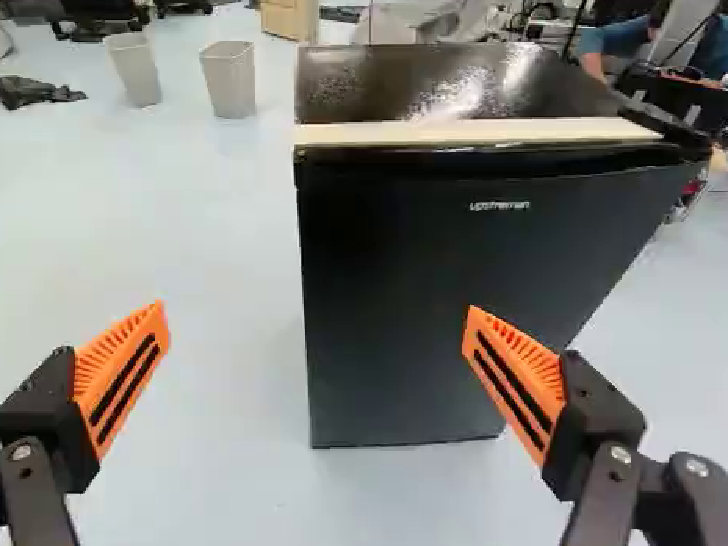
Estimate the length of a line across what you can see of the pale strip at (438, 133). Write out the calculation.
Actual size ≈ 42.2 cm
Edge pixels: (294, 137), (647, 129)
Size in the image = √((647 - 294)² + (137 - 129)²) = 353 px
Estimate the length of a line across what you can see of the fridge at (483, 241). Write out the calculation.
Actual size ≈ 45.8 cm
Edge pixels: (301, 248), (650, 236)
Size in the image = √((650 - 301)² + (248 - 236)²) = 349 px
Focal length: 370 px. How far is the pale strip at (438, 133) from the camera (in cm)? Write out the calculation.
Distance = focal length · actual size / size in the image = 370 · 42.2 / 353 = 44.2 cm
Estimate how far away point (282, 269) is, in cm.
135.3
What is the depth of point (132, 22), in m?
3.860
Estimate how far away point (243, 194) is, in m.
1.704
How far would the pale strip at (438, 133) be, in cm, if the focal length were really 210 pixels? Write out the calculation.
Distance = focal length · actual size / size in the image = 210 · 42.2 / 353 = 25.1 cm
